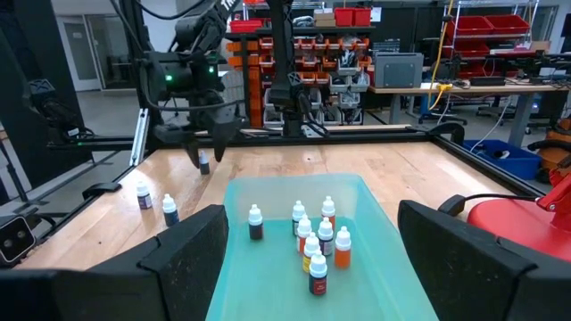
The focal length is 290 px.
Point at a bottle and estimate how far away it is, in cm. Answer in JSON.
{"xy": [343, 235], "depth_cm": 32.0}
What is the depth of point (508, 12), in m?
3.58
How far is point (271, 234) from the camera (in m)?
0.40
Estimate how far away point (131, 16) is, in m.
0.61
